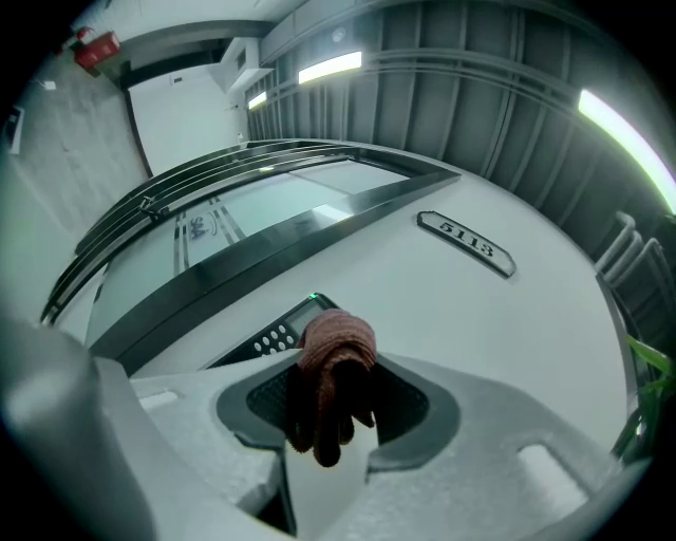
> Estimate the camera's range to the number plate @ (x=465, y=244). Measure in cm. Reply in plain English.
The range from the camera to the number plate @ (x=465, y=244) is 29 cm.
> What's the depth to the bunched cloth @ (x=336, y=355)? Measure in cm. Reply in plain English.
Along the camera's viewing axis, the bunched cloth @ (x=336, y=355) is 8 cm out.
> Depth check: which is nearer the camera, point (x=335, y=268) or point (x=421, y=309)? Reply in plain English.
The nearer to the camera, of point (x=335, y=268) and point (x=421, y=309), is point (x=421, y=309).
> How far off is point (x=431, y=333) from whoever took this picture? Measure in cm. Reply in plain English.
The camera sees point (x=431, y=333) at a depth of 17 cm.
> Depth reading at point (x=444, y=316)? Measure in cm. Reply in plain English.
The camera sees point (x=444, y=316) at a depth of 19 cm.
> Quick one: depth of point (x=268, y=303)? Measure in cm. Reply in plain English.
The distance from the camera to point (x=268, y=303) is 20 cm.
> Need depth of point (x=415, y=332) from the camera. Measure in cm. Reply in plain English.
As far as I can tell, point (x=415, y=332) is 17 cm from the camera.
